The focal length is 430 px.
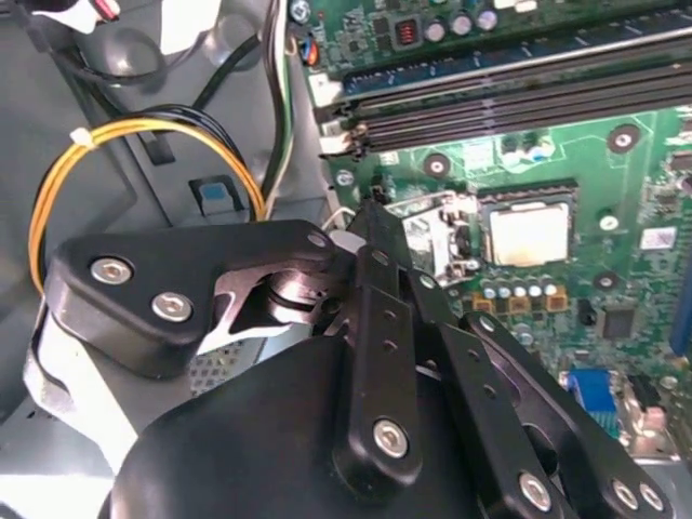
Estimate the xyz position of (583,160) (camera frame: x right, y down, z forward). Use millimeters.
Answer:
(101, -40, 180)

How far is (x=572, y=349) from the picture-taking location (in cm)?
24.4

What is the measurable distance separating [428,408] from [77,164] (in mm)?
190

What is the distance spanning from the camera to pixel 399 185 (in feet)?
0.665

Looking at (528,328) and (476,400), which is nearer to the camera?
(476,400)

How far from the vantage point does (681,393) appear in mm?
230

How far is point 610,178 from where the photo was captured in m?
0.183

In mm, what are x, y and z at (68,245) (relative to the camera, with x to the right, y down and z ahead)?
(-48, -2, 74)

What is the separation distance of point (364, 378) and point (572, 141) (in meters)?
0.154

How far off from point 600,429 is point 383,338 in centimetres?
5.8

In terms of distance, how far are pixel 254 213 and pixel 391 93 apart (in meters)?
0.083

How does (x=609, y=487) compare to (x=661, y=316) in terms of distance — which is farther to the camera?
(x=661, y=316)

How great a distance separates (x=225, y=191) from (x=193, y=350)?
170 mm

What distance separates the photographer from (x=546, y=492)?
0.069 m

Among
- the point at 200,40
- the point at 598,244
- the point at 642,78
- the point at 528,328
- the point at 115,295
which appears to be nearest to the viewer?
the point at 115,295

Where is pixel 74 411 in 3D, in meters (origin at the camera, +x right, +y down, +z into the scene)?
(-0.054, 0.031, 0.084)

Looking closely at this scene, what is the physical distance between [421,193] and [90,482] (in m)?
0.165

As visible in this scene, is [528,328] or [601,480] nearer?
[601,480]

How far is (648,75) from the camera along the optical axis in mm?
153

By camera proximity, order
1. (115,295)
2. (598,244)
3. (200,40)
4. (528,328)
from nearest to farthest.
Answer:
(115,295), (200,40), (598,244), (528,328)

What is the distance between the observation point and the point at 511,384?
108mm

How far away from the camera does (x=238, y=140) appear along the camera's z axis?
0.215 metres

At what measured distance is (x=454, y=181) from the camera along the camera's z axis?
0.196m
